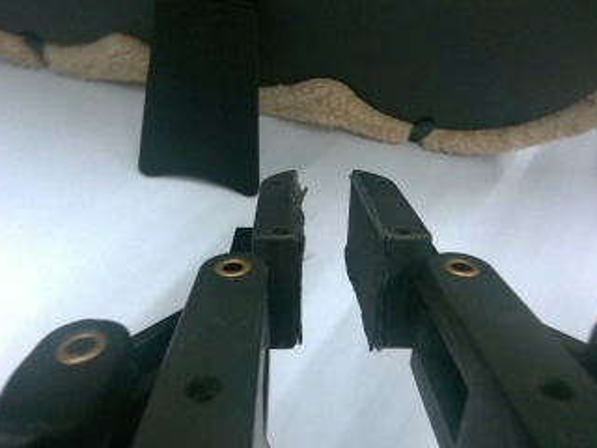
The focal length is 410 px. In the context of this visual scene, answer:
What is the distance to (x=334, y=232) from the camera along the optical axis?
176 millimetres

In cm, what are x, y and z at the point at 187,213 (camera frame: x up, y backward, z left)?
(0.4, -17.2, 4.7)

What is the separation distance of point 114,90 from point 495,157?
0.200 meters

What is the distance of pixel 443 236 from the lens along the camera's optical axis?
0.181m

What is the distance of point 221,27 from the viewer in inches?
7.01

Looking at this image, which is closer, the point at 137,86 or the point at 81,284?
the point at 81,284

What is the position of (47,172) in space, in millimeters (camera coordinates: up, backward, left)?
(22, -172, 107)

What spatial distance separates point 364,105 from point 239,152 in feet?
0.232

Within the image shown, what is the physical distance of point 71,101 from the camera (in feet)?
0.636

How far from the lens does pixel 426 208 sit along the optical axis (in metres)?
0.189

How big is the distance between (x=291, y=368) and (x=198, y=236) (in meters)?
0.065

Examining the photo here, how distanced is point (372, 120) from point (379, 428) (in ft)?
0.463

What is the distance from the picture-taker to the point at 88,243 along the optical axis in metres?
0.158

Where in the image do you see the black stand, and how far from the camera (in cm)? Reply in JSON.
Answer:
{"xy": [200, 92], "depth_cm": 17.7}

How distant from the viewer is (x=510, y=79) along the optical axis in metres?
0.179

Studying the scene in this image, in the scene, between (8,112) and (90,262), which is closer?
(90,262)

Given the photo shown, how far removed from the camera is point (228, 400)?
0.165 feet
